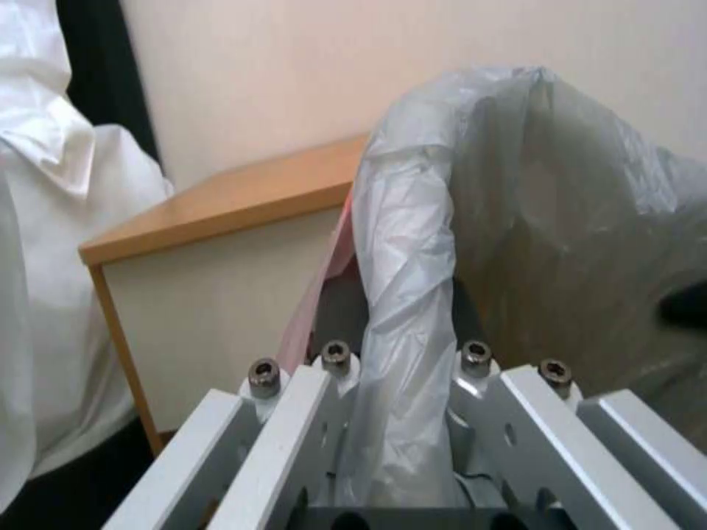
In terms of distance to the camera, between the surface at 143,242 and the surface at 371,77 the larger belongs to the surface at 371,77.
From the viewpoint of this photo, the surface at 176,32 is 22.5 inches away.
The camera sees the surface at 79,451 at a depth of 13.9 inches.
